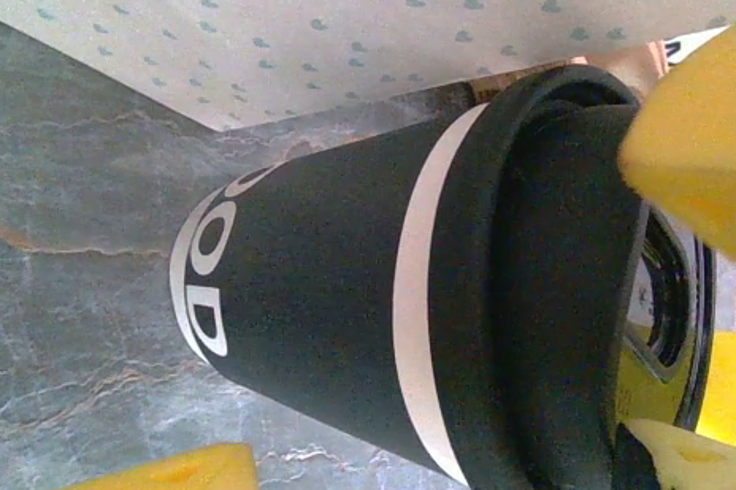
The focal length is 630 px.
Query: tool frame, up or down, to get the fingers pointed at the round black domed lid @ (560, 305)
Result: Up.
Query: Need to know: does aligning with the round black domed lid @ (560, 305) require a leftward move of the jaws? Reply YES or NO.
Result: NO.
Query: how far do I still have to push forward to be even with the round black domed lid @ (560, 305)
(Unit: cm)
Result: 0.6 centimetres.
